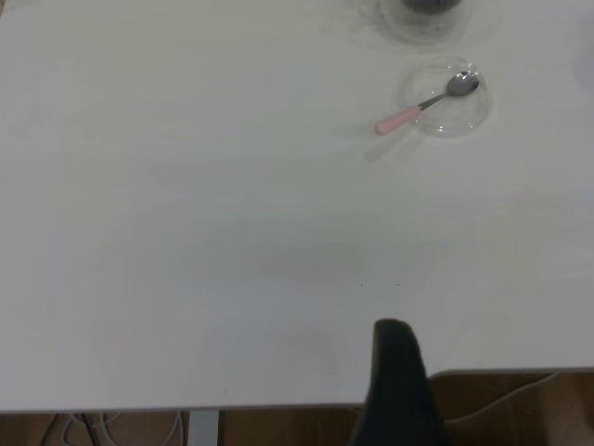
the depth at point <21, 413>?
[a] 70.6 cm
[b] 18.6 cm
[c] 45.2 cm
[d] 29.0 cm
c
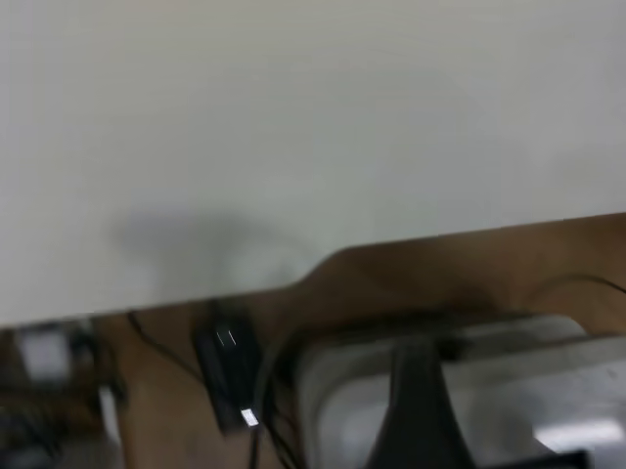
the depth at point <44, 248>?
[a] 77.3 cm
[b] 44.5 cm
b
